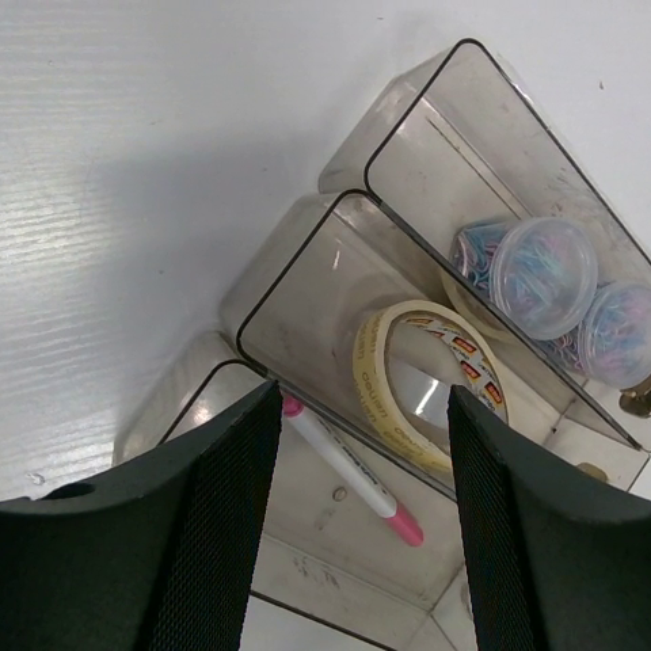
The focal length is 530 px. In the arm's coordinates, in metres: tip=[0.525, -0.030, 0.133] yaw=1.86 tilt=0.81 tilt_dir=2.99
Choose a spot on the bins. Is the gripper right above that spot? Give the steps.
Bins: pixel (548, 163)
Going straight down, the gripper lands at: (272, 327)
Offset right in the picture ~ 0.125 m
Offset up in the picture ~ 0.080 m
Picture right, in the arm's axes = (cos(yaw), sin(yaw)) = (cos(1.86), sin(1.86)) = (-0.285, 0.958)
Picture up, in the arm's axes = (-sin(yaw), cos(yaw)) = (-0.958, -0.285)
Move = offset right * picture right + offset up * picture up = 0.125 * (-0.285, 0.958) + 0.080 * (-0.958, -0.285) = (-0.112, 0.097) m
Goal = tip + move = (0.525, -0.030) + (-0.112, 0.097) = (0.413, 0.067) m
Length of the move = sqrt((-0.112)**2 + 0.097**2) = 0.148 m
Lined up (within 0.02 m)? 0.148 >= 0.02, so no
